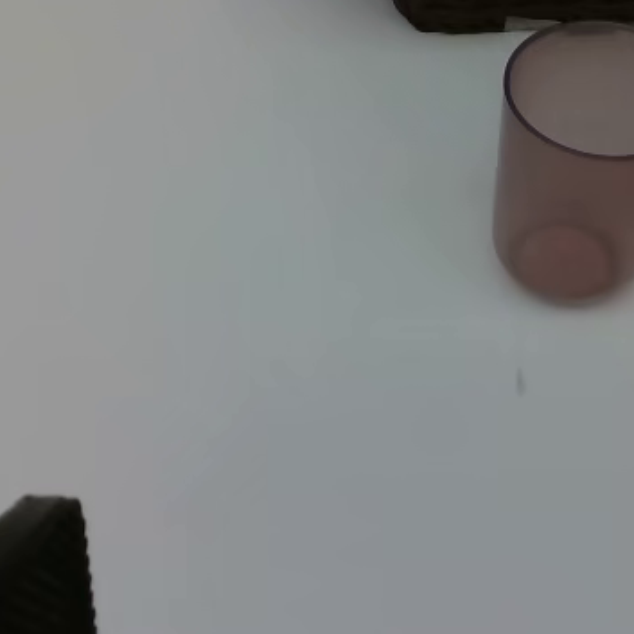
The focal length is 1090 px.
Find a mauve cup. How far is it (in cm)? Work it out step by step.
Position in the image: (604, 105)
Opposite edges: (588, 298), (610, 24)
Apparent size = √((610 − 588)² + (298 − 24)²) = 275 px
Actual size ≈ 10.5 cm
Distance from the camera = focal length × actual size / apparent size = 1090 × 10.5 / 275 = 41.6 cm
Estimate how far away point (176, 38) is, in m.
0.531
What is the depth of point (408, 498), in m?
0.388
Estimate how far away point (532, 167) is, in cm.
37.5
